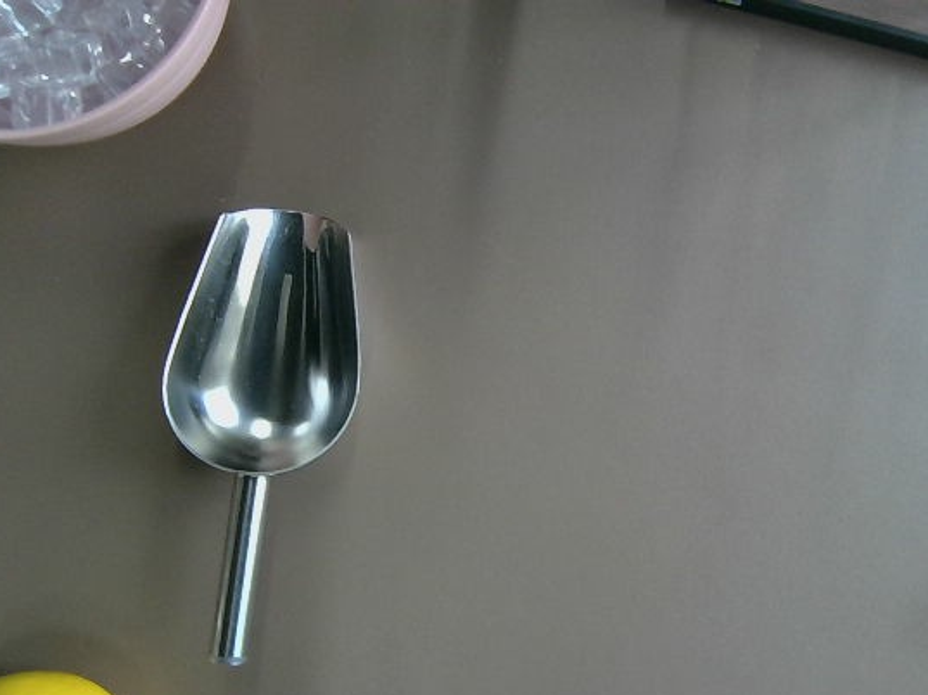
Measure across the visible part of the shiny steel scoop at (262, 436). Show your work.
True size ≈ 8.3 cm
Edge pixels: (163, 403), (320, 456)
Size in pixels = sqrt((320 - 163)^2 + (456 - 403)^2) = 166 px
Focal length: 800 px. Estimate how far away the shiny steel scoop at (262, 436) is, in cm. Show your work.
Distance = focal length * true size / size in pixels = 800 * 8.3 / 166 = 40.0 cm
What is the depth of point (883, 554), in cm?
47.3
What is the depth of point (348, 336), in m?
0.419
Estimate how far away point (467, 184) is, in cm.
45.0
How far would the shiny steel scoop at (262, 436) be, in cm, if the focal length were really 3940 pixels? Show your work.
Distance = focal length * true size / size in pixels = 3940 * 8.3 / 166 = 197.0 cm
